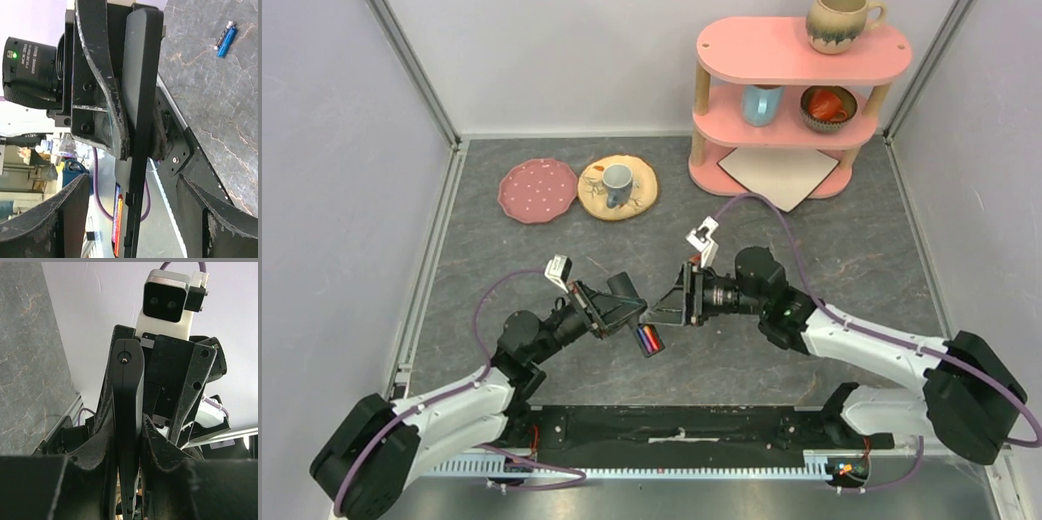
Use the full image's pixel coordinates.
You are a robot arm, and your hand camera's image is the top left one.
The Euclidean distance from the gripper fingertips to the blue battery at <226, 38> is 31 cm.
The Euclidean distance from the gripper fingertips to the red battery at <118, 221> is 3 cm.
